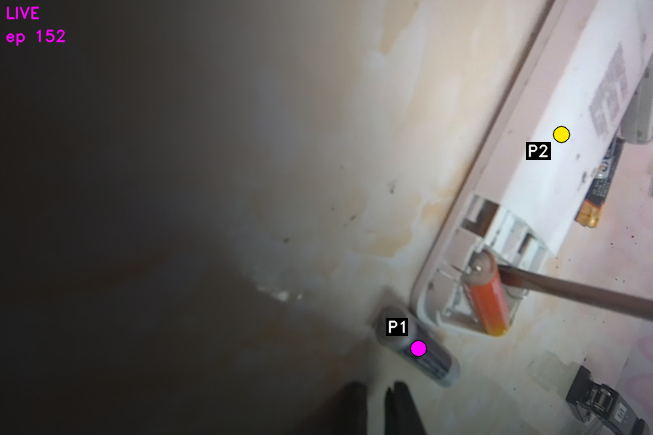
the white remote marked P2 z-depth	10 cm
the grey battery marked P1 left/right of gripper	right
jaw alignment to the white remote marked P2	right 5 cm and up 6 cm
